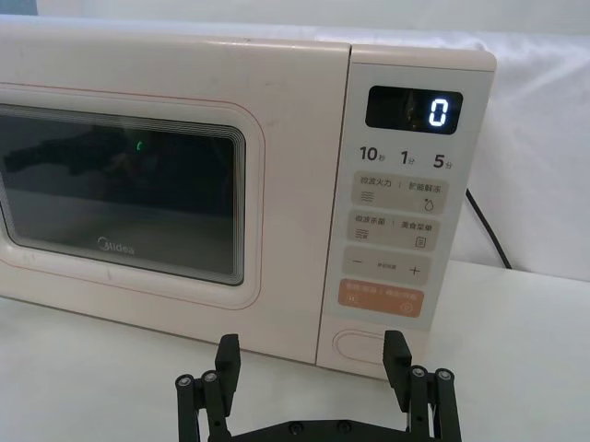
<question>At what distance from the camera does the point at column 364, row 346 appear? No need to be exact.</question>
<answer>about 0.28 metres</answer>
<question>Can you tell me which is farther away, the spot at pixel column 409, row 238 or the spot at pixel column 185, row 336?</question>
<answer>the spot at pixel column 185, row 336</answer>
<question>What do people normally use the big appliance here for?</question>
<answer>Heating or cooking food</answer>
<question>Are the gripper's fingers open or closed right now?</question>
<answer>Open</answer>
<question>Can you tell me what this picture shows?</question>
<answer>A black two-fingered gripper is in front of a pale Midea microwave with a lit digital display, standing on a white surface.</answer>
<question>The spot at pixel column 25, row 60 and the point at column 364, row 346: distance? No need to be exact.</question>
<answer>about 0.32 metres</answer>
